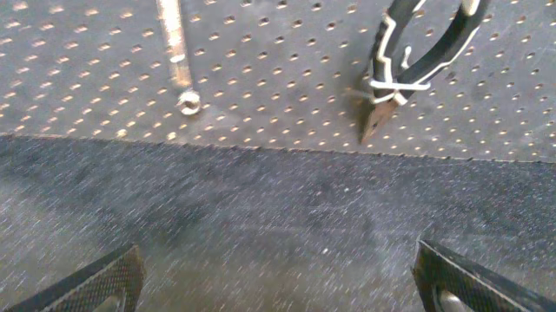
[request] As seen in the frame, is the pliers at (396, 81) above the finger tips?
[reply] Yes.
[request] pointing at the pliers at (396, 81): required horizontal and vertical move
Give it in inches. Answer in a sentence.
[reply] The lateral and vertical move bringing the gripper in line with the pliers at (396, 81) is 3.3 in to the right and 1.2 in up.
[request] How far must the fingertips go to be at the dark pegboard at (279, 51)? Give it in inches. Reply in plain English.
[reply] Straight-line range from the fingertips to the dark pegboard at (279, 51): 7.1 in.
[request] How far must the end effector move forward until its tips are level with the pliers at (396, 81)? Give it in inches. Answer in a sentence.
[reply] The forward offset of the pliers at (396, 81) from the gripper's fingertips along the gripper's axis is 6.0 in.
